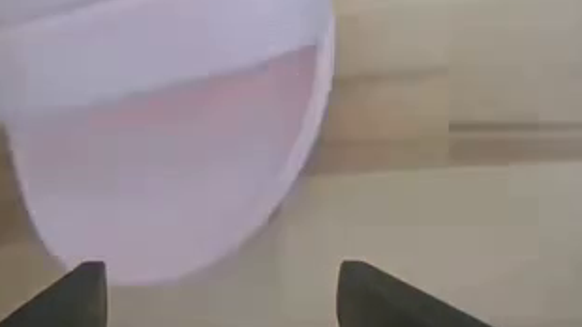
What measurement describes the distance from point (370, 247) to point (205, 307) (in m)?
0.06

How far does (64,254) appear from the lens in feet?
0.55

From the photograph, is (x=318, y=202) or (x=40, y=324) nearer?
(x=40, y=324)

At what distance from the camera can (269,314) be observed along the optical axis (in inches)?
7.75

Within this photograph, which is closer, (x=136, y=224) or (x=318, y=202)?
(x=136, y=224)

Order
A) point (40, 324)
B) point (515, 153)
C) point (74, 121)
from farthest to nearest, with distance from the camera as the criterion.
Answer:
1. point (515, 153)
2. point (74, 121)
3. point (40, 324)

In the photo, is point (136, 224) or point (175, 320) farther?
point (175, 320)

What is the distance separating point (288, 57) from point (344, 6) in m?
0.04

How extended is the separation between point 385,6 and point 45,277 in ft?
0.46

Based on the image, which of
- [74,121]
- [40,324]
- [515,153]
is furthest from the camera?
[515,153]

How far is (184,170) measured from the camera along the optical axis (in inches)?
6.34

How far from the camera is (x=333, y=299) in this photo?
19.5 cm

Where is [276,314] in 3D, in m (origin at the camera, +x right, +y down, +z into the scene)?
(-0.005, 0.049, 0.197)

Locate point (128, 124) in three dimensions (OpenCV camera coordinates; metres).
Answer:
(-0.042, -0.010, 0.154)

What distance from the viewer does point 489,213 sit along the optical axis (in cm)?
18.6

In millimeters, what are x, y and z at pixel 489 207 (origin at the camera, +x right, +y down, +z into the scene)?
(55, 13, 186)

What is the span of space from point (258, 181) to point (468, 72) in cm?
6.6

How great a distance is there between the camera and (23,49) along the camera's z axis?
140mm

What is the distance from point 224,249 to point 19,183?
6.2 cm

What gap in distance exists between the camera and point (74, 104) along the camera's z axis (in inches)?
5.78

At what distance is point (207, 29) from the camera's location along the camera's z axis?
0.14m

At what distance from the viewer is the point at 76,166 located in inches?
6.26

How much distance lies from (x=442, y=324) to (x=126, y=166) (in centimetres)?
10.0
